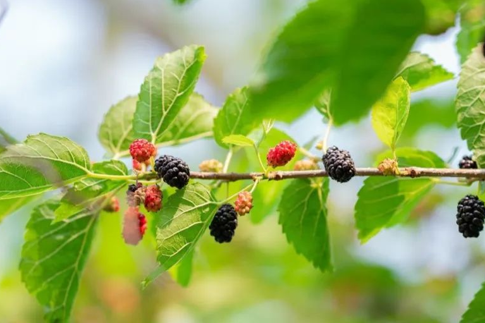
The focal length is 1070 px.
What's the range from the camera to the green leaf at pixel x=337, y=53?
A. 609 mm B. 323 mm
B
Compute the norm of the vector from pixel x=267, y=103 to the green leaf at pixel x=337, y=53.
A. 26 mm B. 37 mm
A
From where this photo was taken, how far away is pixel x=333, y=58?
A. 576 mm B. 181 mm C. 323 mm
C
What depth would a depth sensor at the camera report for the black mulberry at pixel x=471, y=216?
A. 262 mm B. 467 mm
B
